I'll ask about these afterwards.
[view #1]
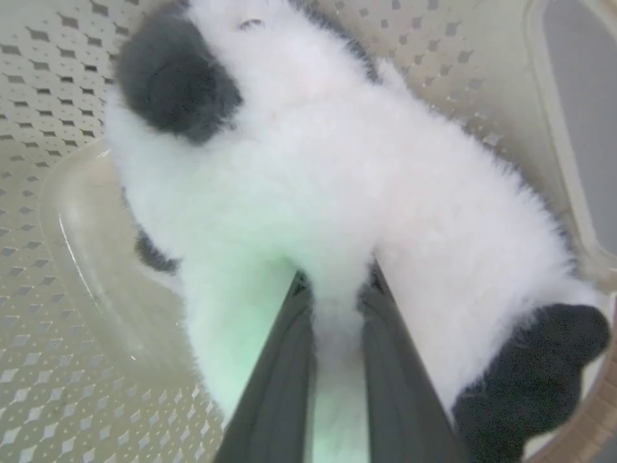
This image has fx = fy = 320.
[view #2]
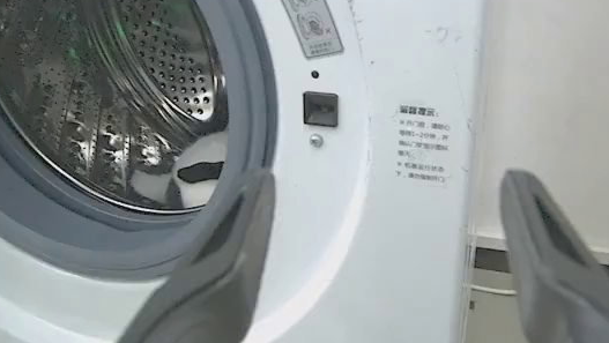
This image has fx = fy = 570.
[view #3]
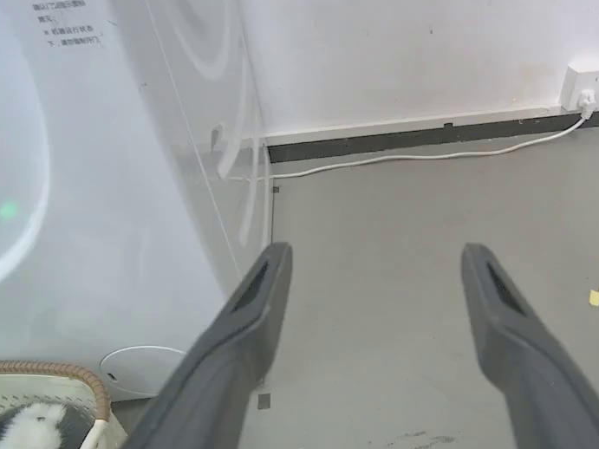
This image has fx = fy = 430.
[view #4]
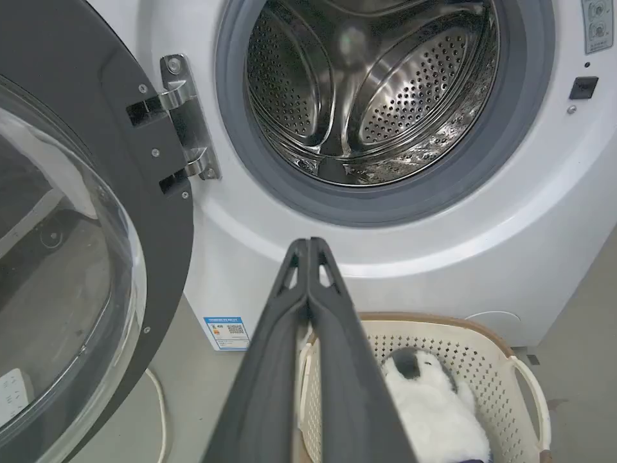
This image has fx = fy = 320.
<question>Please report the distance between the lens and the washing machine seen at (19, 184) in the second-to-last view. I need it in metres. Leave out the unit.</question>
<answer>0.391</answer>
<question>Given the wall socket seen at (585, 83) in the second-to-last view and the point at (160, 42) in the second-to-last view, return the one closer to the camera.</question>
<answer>point at (160, 42) in the second-to-last view</answer>
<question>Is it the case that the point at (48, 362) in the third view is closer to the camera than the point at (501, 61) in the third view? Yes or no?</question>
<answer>yes</answer>
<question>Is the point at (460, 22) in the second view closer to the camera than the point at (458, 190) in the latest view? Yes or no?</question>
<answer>yes</answer>
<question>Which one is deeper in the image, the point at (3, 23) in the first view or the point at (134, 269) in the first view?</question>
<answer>point at (134, 269) in the first view</answer>
